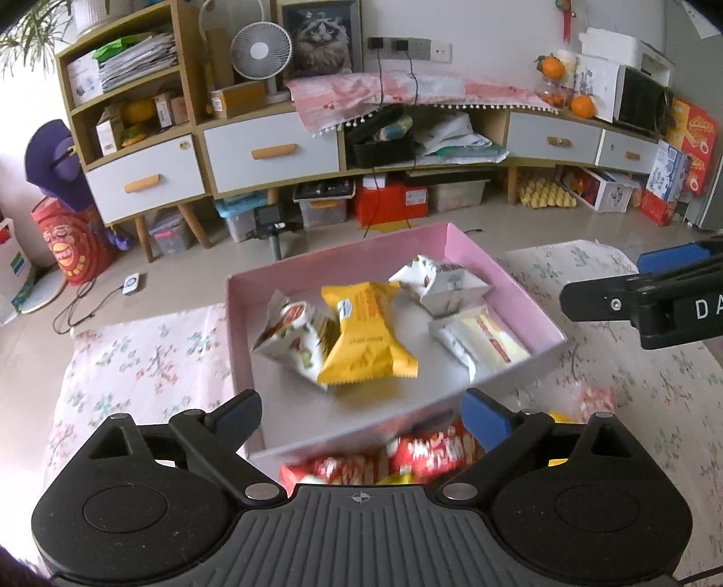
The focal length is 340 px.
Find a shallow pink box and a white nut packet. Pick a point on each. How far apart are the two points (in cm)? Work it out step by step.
Shallow pink box: pixel (305, 422), depth ≈ 24.6 cm
White nut packet: pixel (440, 286), depth ≈ 28.8 cm
Gap across the image ≈ 15.5 cm
Depth gap = 28.8 - 24.6 = 4.2 cm
Total distance = sqrt(gap across the image^2 + depth gap^2) = sqrt(15.5^2 + 4.2^2) = 16.1 cm
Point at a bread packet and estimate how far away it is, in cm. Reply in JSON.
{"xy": [367, 351], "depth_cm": 24.2}
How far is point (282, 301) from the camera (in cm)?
27.5
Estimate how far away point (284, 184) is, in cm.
89.7
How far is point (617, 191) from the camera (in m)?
1.083
